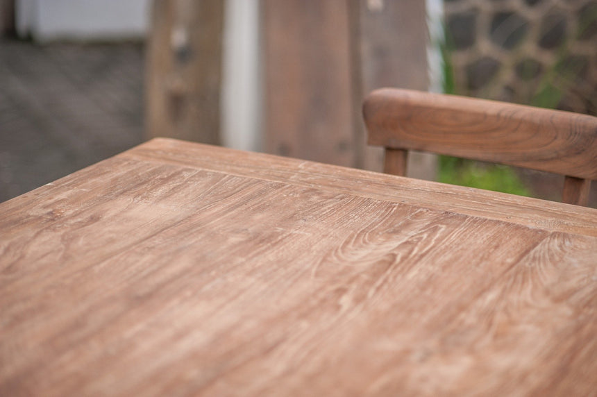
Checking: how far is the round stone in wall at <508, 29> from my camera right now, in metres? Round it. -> 4.20 m
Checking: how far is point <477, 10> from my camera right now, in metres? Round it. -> 4.20 m
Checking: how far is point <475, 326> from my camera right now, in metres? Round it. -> 2.01 m
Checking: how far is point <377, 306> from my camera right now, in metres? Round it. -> 2.03 m
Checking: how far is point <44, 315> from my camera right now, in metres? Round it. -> 2.01 m
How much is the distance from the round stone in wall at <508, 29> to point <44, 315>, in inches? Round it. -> 107 in
